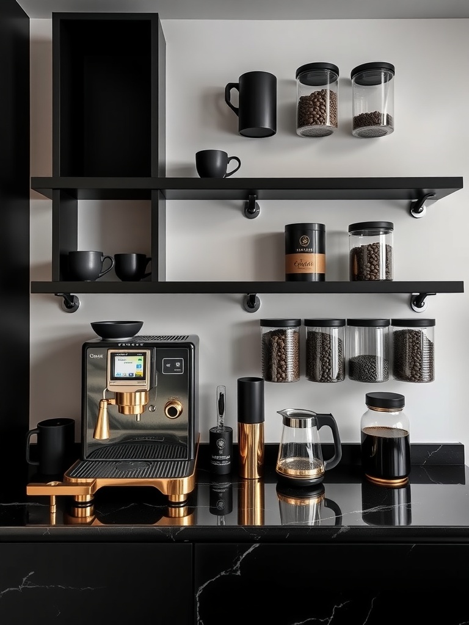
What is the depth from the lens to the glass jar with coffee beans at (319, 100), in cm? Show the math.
Opposite edges: (317, 62), (317, 138)
Physical span across the line of sight ≈ 24.7 cm
Apparent span = 138 - 62 = 76 px
Focal length ≈ 480 px
Depth = focal length × physical span / apparent span = 480 × 24.7 / 76 = 156.0 cm
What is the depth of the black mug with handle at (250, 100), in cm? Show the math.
Opposite edges: (250, 71), (250, 138)
Physical span across the line of sight ≈ 21.8 cm
Apparent span = 138 - 71 = 67 px
Depth = focal length × physical span / apparent span = 480 × 21.8 / 67 = 156.2 cm
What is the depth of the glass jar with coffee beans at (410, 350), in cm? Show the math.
Opposite edges: (412, 318), (413, 383)
Physical span across the line of sight ≈ 20.8 cm
Apparent span = √((413 - 412)² + (383 - 318)²) = 65 px
Depth = focal length × physical span / apparent span = 480 × 20.8 / 65 = 153.6 cm
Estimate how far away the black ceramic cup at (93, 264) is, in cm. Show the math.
Opposite edges: (68, 265), (113, 265)
Physical span across the line of sight ≈ 14.0 cm
Apparent span = 113 - 68 = 45 px
Depth = focal length × physical span / apparent span = 480 × 14.0 / 45 = 149.3 cm
